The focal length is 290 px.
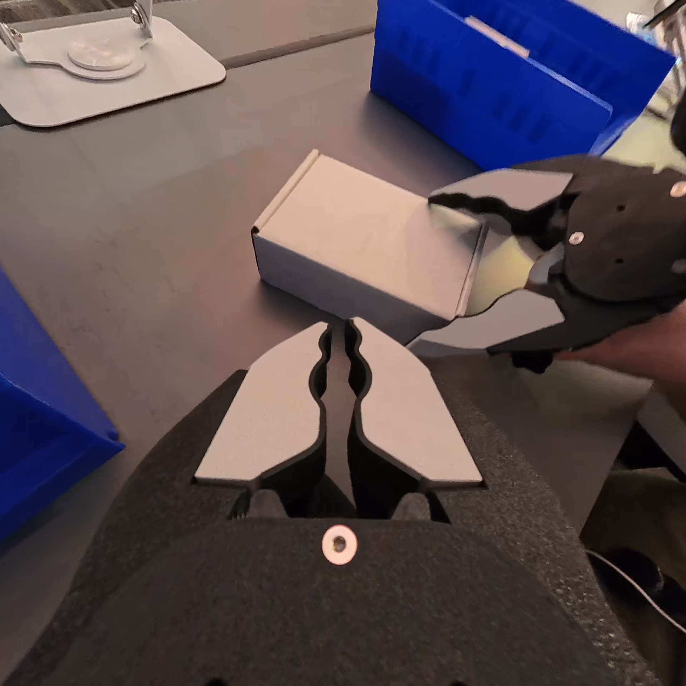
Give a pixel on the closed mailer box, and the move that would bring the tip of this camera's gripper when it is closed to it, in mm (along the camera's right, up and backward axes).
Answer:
(356, 237), offset (11, 67, -61)

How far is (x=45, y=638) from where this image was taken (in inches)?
1.66

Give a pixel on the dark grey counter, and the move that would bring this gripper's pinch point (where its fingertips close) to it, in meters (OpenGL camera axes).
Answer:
[148, 230], offset (-0.166, 0.089, -0.104)

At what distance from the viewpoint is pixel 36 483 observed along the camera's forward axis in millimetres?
127

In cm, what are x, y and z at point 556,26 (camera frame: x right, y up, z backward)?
(27.3, 40.5, -36.8)

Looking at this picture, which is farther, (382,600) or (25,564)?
(25,564)

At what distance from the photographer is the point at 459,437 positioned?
73 mm

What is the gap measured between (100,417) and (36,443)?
0.090 feet

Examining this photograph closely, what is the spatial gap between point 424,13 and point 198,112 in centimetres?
25.8

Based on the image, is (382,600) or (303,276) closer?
(382,600)

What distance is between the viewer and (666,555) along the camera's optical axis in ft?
0.661

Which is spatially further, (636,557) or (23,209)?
(23,209)

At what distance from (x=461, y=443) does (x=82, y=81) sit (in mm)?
490

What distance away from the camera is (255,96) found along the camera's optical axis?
349 millimetres

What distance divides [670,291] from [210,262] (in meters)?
0.287

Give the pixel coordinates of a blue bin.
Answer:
[501,93]

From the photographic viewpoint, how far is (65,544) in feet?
0.513

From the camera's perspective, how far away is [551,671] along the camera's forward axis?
1.48 inches

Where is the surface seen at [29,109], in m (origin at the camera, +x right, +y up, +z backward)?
(-0.302, 0.226, -0.278)

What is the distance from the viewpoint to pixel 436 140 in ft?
1.208
